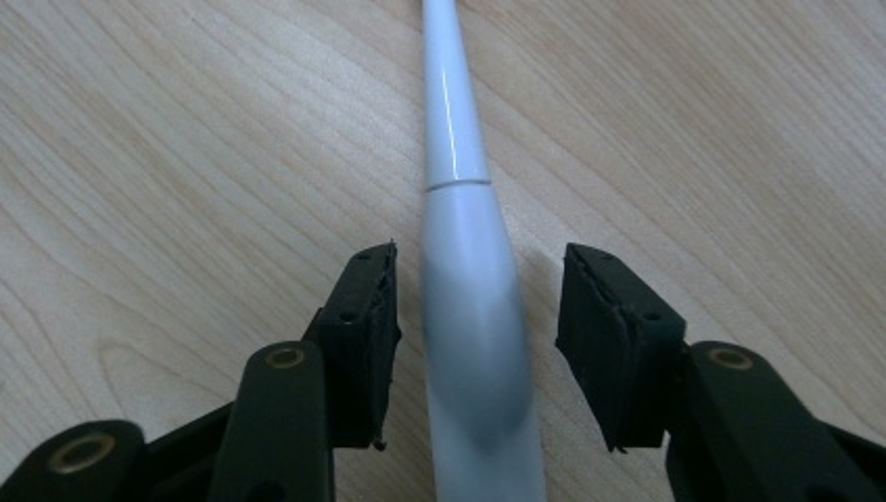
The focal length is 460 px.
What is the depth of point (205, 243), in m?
0.118
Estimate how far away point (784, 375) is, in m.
0.120
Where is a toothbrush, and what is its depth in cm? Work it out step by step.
Pixel: (483, 423)
Opposite edges: (423, 255), (509, 248)
Apparent size = √((509 - 423)² + (255 - 248)²) = 86 px
Actual size ≈ 1.7 cm
Distance = focal length · actual size / apparent size = 460 · 1.7 / 86 = 9.1 cm
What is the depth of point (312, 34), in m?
0.121
